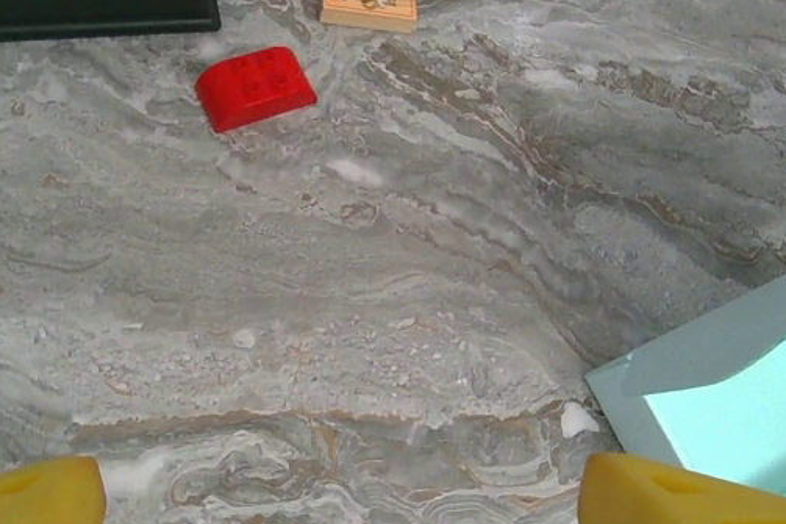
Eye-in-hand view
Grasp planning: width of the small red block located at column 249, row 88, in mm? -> 36 millimeters
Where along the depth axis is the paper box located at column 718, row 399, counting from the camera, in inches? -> That's 13.4 inches.
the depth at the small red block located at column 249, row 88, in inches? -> Approximately 13.2 inches.
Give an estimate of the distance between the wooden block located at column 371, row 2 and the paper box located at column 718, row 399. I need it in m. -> Around 0.308 meters.
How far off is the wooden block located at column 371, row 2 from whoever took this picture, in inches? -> Roughly 14.9 inches from the viewpoint.
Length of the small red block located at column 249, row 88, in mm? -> around 59 millimeters
